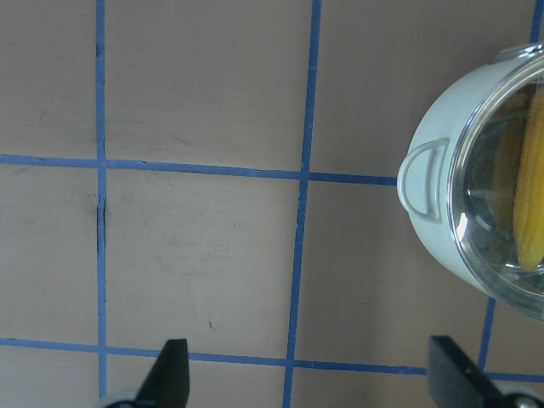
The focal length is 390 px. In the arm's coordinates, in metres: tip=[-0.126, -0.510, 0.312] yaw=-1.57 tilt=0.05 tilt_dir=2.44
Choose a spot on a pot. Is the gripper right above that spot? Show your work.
Pot: at (460, 152)
Going straight down, the gripper lands at: (293, 216)
Gap right in the image ~ 0.134 m
Gap up in the image ~ 0.075 m
Image right, in the arm's axes = (cos(yaw), sin(yaw)) = (cos(-1.57), sin(-1.57)) = (0.001, -1.000)
Image up, in the arm's axes = (-sin(yaw), cos(yaw)) = (1.000, 0.001)
Move = gap right * image right + gap up * image up = 0.134 * (0.001, -1.000) + 0.075 * (1.000, 0.001) = (0.075, -0.134) m
New position = tip + move = (-0.126, -0.510) + (0.075, -0.134) = (-0.051, -0.644) m
Distance to move = sqrt(0.075**2 + (-0.134)**2) = 0.154 m
Lined up (within 0.02 m)? 0.154 >= 0.02, so no
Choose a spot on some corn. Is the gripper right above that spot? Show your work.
Corn: at (529, 189)
Going straight down, the gripper lands at: (293, 216)
Gap right in the image ~ 0.228 m
Gap up in the image ~ 0.039 m
Image right, in the arm's axes = (cos(yaw), sin(yaw)) = (cos(-1.57), sin(-1.57)) = (0.001, -1.000)
Image up, in the arm's axes = (-sin(yaw), cos(yaw)) = (1.000, 0.001)
Move = gap right * image right + gap up * image up = 0.228 * (0.001, -1.000) + 0.039 * (1.000, 0.001) = (0.039, -0.228) m
New position = tip + move = (-0.126, -0.510) + (0.039, -0.228) = (-0.087, -0.738) m
Distance to move = sqrt(0.039**2 + (-0.228)**2) = 0.231 m
Lined up (within 0.02 m)? 0.231 >= 0.02, so no
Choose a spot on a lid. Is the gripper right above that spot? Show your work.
Lid: at (495, 178)
Going straight down, the gripper lands at: (293, 216)
Gap right in the image ~ 0.219 m
Gap up in the image ~ 0.046 m
Image right, in the arm's axes = (cos(yaw), sin(yaw)) = (cos(-1.57), sin(-1.57)) = (0.001, -1.000)
Image up, in the arm's axes = (-sin(yaw), cos(yaw)) = (1.000, 0.001)
Move = gap right * image right + gap up * image up = 0.219 * (0.001, -1.000) + 0.046 * (1.000, 0.001) = (0.046, -0.219) m
New position = tip + move = (-0.126, -0.510) + (0.046, -0.219) = (-0.080, -0.729) m
Distance to move = sqrt(0.046**2 + (-0.219)**2) = 0.224 m
Lined up (within 0.02 m)? 0.224 >= 0.02, so no
